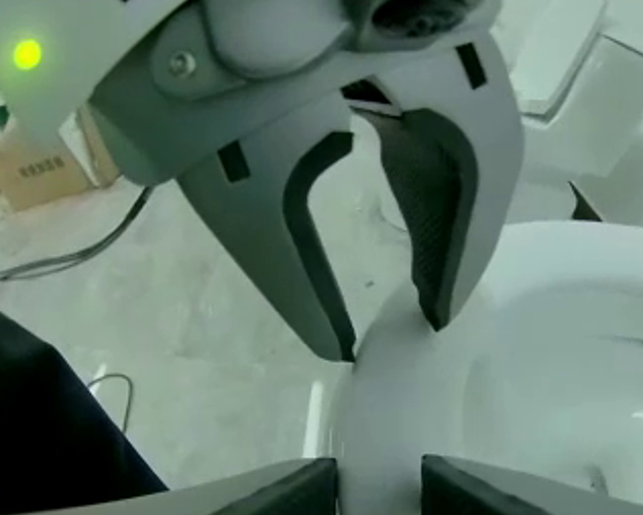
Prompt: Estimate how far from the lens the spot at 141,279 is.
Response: Roughly 0.91 meters.

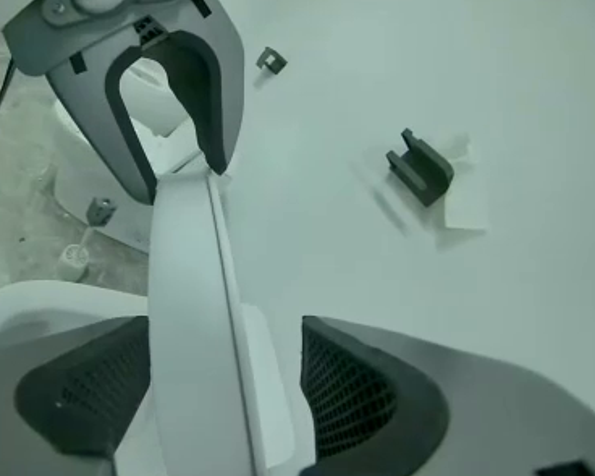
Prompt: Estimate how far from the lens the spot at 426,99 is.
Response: Roughly 0.69 meters.

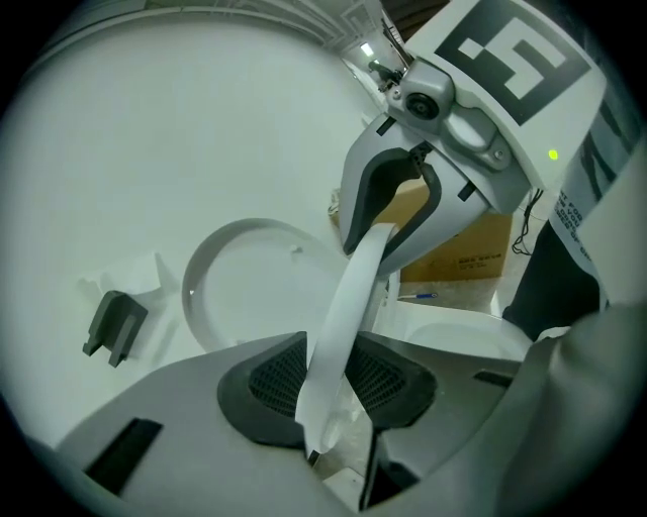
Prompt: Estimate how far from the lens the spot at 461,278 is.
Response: Roughly 0.69 meters.

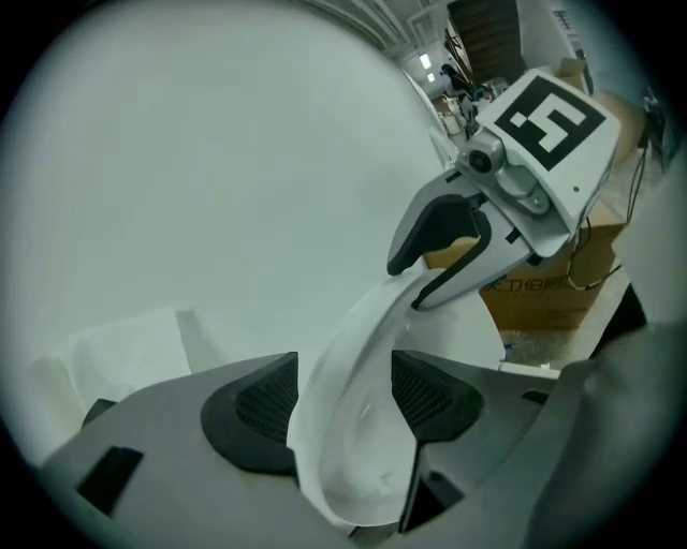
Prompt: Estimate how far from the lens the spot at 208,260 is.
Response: Roughly 0.18 meters.

